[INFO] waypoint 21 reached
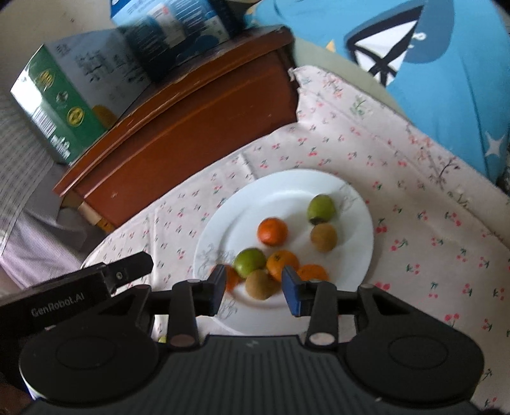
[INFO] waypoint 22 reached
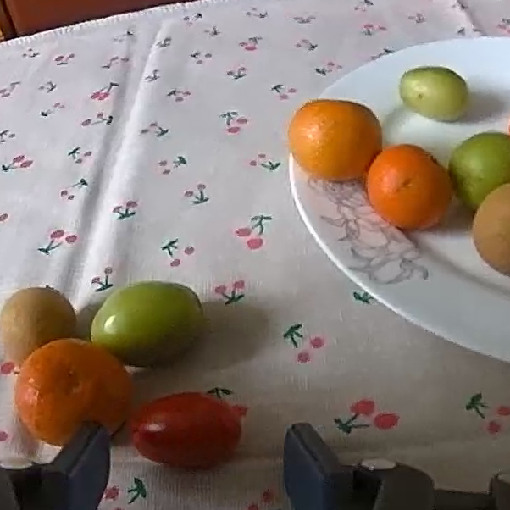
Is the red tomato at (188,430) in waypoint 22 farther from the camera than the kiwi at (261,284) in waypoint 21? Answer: no
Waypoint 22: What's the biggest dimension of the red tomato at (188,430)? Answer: 3 centimetres
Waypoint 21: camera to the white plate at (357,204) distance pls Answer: 23 centimetres
